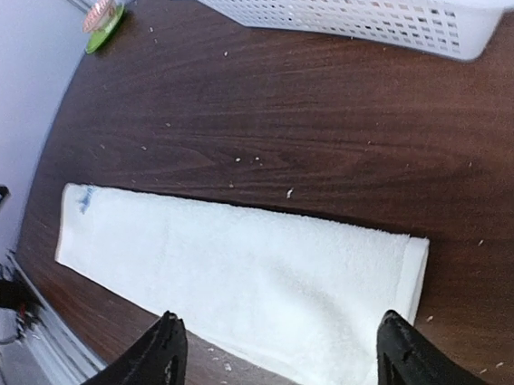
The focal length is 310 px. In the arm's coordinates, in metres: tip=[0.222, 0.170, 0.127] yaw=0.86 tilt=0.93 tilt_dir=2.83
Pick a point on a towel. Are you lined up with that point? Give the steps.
Towel: pixel (292, 292)
Spot straight below the gripper: (360, 308)
Error right in the image ≈ -0.052 m
Error up in the image ≈ 0.015 m
Image right, in the arm's axes = (cos(yaw), sin(yaw)) = (cos(0.86), sin(0.86)) = (0.652, 0.758)
Image up, in the arm's axes = (-sin(yaw), cos(yaw)) = (-0.758, 0.652)
Move = error right × image right + error up × image up = -0.052 × (0.652, 0.758) + 0.015 × (-0.758, 0.652) = (-0.045, -0.030) m
Target = tip + move = (0.222, 0.170) + (-0.045, -0.030) = (0.177, 0.140) m
Distance to move = √((-0.045)² + (-0.030)²) = 0.054 m
Lined up (within 0.02 m)? 0.054 ≥ 0.02, so no
